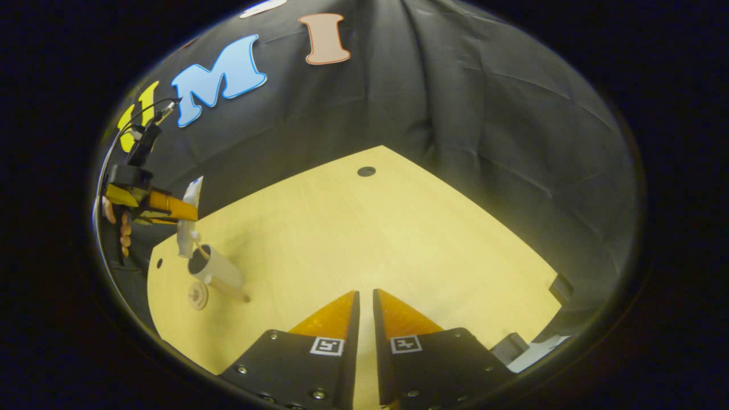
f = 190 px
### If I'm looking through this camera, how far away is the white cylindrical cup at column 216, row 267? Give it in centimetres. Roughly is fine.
22 centimetres or so.

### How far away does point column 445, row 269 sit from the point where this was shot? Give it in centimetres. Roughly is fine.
It's 26 centimetres away.

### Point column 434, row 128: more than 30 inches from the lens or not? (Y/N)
N.

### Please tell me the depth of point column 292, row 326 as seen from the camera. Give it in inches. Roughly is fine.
I'd say 8 inches.

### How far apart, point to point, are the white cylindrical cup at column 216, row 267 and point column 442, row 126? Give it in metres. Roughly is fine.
Around 0.72 metres.

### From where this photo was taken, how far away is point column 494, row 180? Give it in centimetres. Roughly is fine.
Maybe 44 centimetres.

